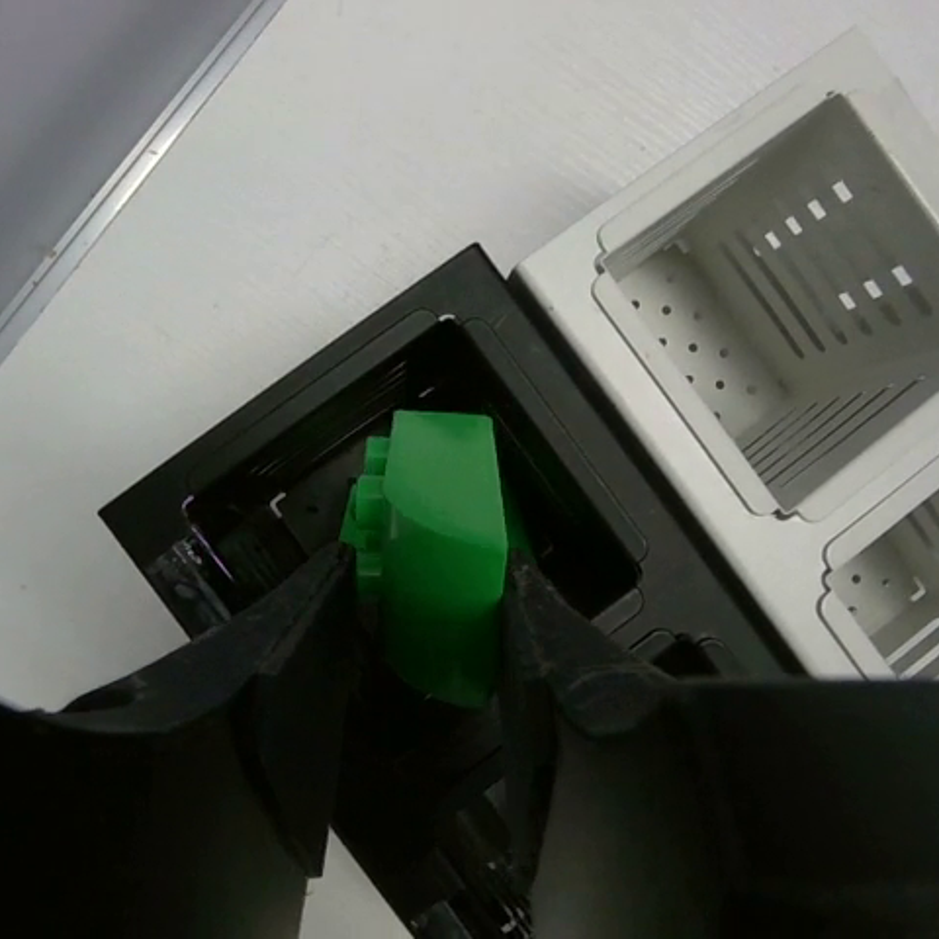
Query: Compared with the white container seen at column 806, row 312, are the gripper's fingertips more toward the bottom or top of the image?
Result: bottom
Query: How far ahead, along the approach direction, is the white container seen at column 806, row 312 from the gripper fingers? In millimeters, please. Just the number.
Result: 120
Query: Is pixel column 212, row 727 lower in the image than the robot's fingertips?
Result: yes
